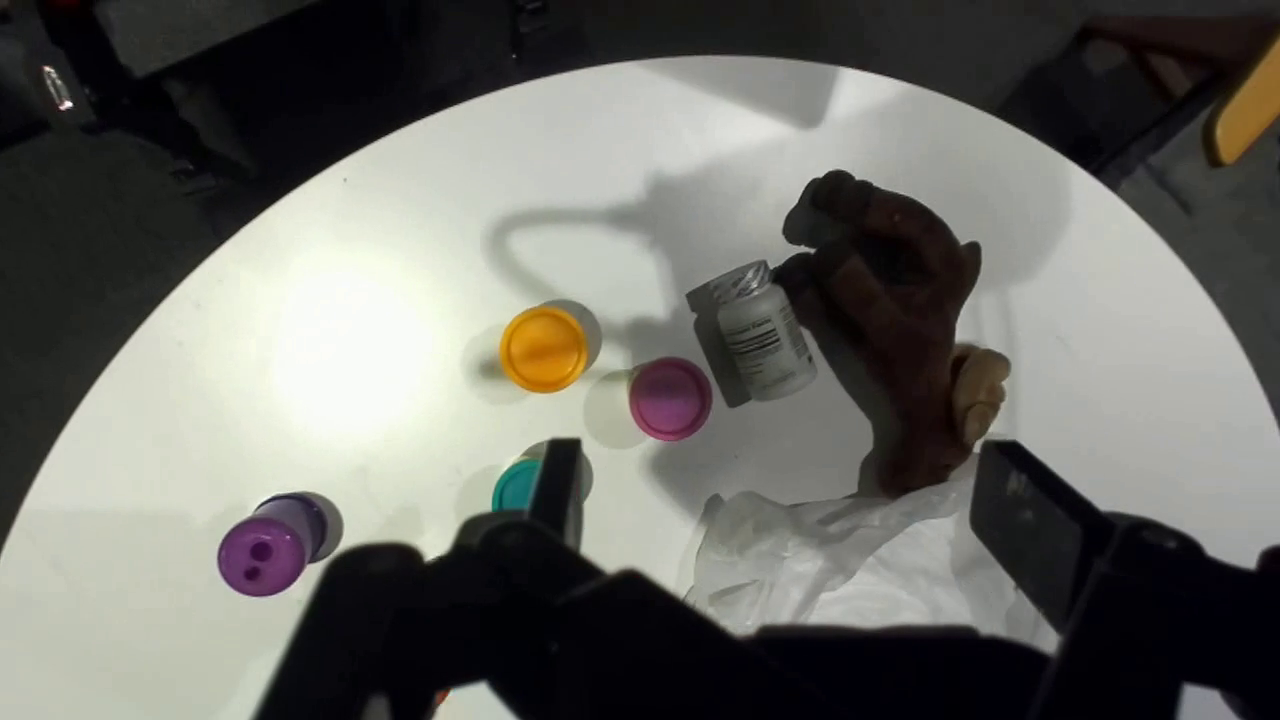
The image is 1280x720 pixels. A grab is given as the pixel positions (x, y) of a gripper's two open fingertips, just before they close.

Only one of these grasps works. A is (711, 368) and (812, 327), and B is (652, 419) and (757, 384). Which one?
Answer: A

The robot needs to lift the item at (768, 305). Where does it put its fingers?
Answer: [[710, 351], [800, 312]]

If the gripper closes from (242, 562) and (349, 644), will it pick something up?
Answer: No

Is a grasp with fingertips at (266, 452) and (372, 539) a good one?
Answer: No

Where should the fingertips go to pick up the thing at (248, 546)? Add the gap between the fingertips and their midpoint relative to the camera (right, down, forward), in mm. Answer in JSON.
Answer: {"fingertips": [[230, 504], [322, 576]], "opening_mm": 66, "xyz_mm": [-212, 103, 426]}

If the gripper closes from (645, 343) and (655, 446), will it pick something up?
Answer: Yes

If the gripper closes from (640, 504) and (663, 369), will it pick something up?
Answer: No

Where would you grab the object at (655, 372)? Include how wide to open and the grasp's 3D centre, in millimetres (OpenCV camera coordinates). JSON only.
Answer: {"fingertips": [[629, 438], [695, 348]], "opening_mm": 72, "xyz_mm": [13, 19, 470]}

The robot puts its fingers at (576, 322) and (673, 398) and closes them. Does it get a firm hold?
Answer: No

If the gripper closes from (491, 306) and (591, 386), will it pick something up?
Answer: Yes

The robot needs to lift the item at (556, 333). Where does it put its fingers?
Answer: [[488, 368], [596, 326]]

